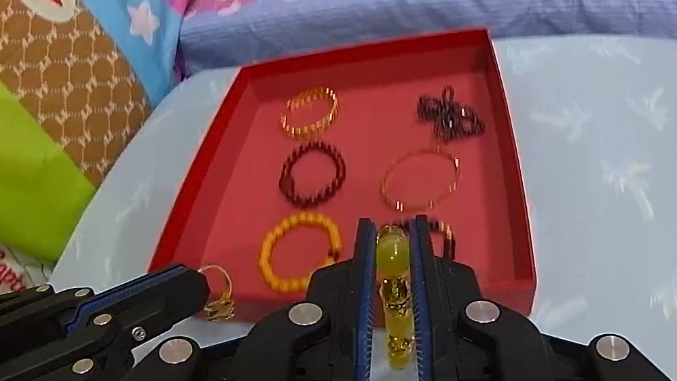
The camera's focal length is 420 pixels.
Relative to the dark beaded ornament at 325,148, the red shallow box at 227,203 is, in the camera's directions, 8.2 centimetres left, 4.7 centimetres down and 1.9 centimetres back.
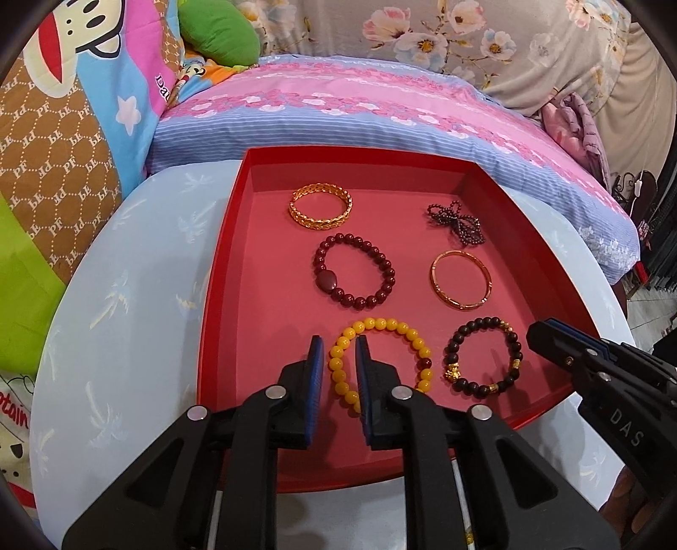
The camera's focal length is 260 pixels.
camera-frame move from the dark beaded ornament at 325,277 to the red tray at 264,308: 3.9 centimetres left, 1.9 centimetres down and 1.4 centimetres back
